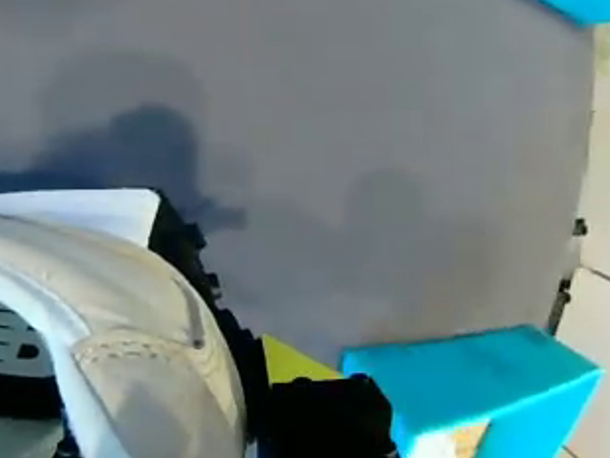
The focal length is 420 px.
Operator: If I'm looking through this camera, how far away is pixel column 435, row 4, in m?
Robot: It's about 0.339 m away.
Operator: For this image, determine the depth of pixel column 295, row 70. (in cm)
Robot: Depth: 31.4 cm.
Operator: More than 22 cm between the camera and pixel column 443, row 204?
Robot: yep
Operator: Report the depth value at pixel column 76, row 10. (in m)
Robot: Depth: 0.244 m.
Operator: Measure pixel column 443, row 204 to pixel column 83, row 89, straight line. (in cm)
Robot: It comes to 33.9 cm.
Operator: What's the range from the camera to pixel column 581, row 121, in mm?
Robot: The camera is 452 mm from pixel column 581, row 121.
